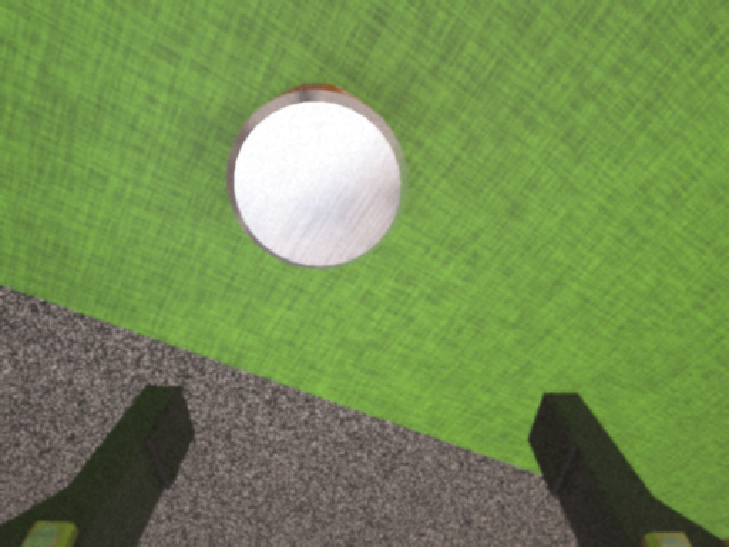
The camera sees the surface at (x=352, y=426) at a depth of 1.48m.
The camera sees the surface at (x=170, y=66) at a depth of 0.22m.
The range from the camera to the can at (x=316, y=178) is 0.15m.
The z-distance from the camera to the surface at (x=426, y=469) is 1.66m.
